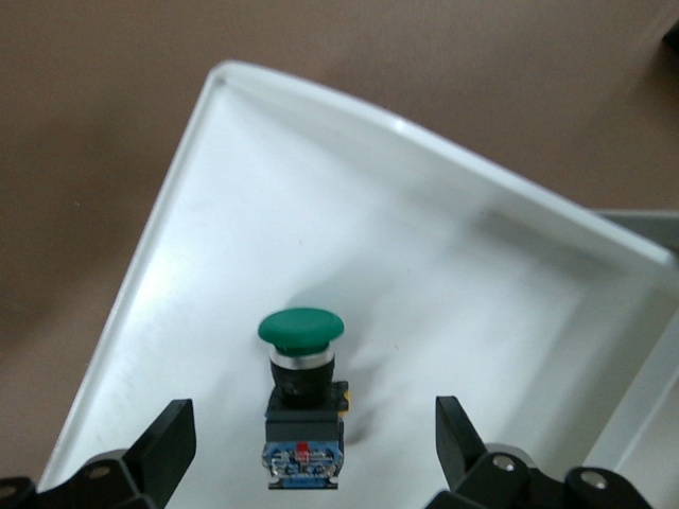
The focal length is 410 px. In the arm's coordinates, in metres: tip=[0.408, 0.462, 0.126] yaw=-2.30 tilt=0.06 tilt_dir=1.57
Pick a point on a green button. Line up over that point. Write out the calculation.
Green button: at (300, 331)
Going straight down, the gripper lands at: (318, 385)
Error right in the image ≈ -0.007 m
Error up in the image ≈ 0.024 m
Image right, in the arm's axes = (cos(yaw), sin(yaw)) = (cos(-2.30), sin(-2.30)) = (-0.666, -0.746)
Image up, in the arm's axes = (-sin(yaw), cos(yaw)) = (0.746, -0.666)
Move = error right × image right + error up × image up = -0.007 × (-0.666, -0.746) + 0.024 × (0.746, -0.666) = (0.023, -0.011) m
Goal = tip + move = (0.408, 0.462) + (0.023, -0.011) = (0.431, 0.451) m
Distance to move = √(0.023² + (-0.011)²) = 0.025 m
Lined up before moving (within 0.02 m)? 0.025 ≥ 0.02, so no
